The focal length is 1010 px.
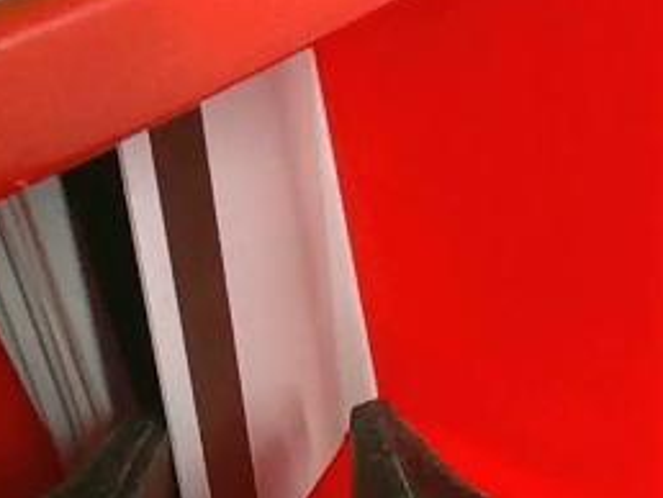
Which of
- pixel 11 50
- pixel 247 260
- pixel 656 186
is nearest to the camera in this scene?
pixel 11 50

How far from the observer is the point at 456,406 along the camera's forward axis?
0.175 metres

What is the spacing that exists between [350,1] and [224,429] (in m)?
0.089

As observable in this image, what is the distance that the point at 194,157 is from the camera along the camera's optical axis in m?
0.135

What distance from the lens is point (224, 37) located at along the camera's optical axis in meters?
0.065

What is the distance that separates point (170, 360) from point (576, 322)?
2.29 inches

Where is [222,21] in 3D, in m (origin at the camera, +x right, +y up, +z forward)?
(-0.007, 0.014, 0.065)

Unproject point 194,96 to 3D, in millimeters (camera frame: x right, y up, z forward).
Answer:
(-9, 10, 65)

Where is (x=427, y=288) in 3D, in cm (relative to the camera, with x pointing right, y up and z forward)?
(1.5, -0.7, 16.5)

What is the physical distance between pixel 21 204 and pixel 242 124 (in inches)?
1.30

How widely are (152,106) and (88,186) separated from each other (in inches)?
3.05

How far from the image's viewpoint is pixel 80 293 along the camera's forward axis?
142 mm

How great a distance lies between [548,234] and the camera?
142mm

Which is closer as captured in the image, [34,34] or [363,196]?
[34,34]

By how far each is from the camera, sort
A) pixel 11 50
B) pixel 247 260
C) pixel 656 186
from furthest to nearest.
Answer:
pixel 247 260 > pixel 656 186 > pixel 11 50

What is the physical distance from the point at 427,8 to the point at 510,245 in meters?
0.036

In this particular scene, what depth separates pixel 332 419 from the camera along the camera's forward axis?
0.582ft

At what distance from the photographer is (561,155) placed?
13.4cm

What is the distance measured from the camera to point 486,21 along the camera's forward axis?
13.1 centimetres

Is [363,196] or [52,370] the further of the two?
[363,196]

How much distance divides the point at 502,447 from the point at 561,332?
3.1 centimetres

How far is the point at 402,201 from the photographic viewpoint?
16.0 centimetres

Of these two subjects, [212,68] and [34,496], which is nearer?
[212,68]
